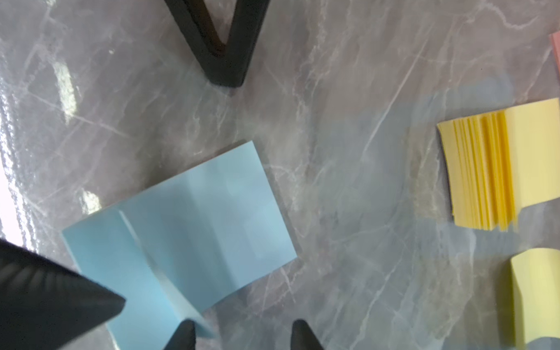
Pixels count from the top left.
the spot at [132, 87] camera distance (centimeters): 10.7
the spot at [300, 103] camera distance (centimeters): 13.2
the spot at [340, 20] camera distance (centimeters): 13.8
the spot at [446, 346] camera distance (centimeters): 16.5
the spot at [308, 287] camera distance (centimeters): 13.6
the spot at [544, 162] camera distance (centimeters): 17.5
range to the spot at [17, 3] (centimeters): 9.2
